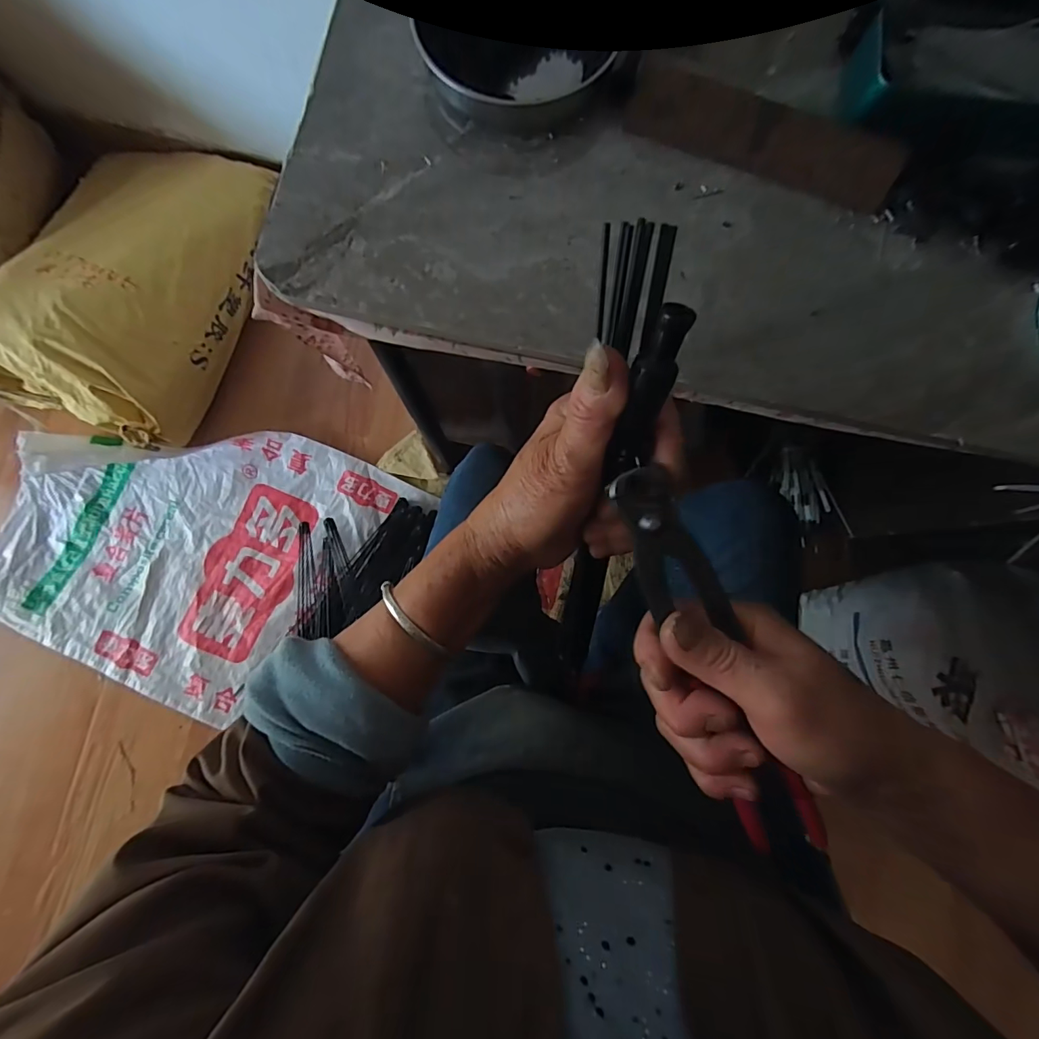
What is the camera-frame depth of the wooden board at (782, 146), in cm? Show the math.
Opposite edges: (631, 92), (894, 184)
Real span across the view ~ 18.6 cm
Span in the image = sqrt((894 - 631)**2 + (184 - 92)**2) = 279 px
Focal length ~ 480 px
Depth = focal length * real span / span in the image = 480 * 18.6 / 279 = 32.0 cm
